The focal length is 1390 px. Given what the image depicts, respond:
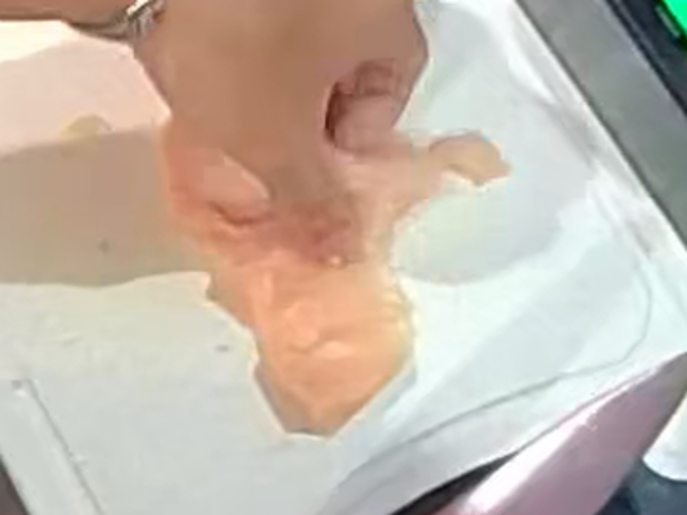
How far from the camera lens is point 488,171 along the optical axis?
48.9 centimetres

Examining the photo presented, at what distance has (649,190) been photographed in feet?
1.651

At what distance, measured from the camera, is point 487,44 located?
1.677ft

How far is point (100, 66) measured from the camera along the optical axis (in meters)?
0.474

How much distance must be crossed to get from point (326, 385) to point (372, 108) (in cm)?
9.5

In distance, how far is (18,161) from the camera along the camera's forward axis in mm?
459

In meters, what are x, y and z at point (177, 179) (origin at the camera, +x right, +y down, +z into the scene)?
(-0.056, -0.026, 0.461)

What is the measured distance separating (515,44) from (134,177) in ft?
0.492

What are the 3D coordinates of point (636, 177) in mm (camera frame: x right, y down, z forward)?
(100, -28, 504)

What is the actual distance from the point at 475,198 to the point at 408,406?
0.079 metres

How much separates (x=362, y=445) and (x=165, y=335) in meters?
0.071

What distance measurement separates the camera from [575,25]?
523mm

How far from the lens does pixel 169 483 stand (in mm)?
429

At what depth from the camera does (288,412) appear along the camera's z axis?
44.1 cm

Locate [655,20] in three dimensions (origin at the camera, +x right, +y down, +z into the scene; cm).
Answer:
(11.1, -8.6, 52.3)

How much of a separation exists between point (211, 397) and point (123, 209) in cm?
7.0

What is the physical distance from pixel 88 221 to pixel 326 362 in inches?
3.58

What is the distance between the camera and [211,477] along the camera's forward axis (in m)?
0.431
